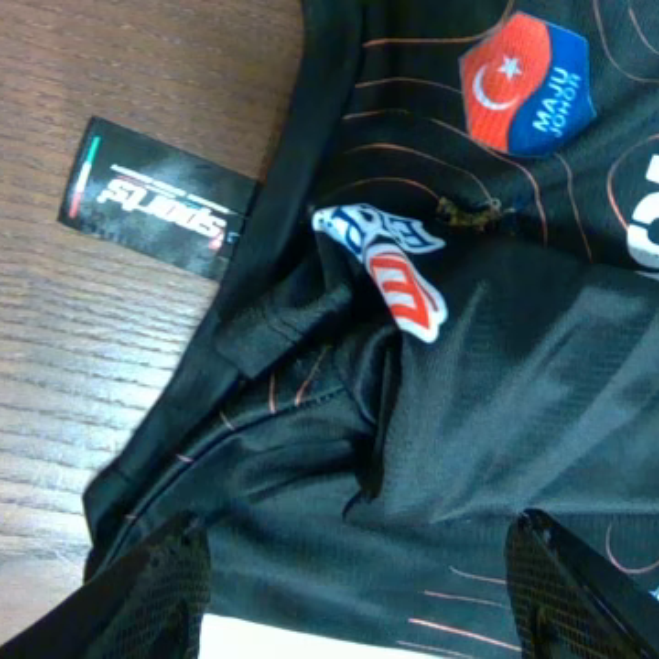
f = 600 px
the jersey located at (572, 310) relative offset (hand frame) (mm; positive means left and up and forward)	-55, 11, 67
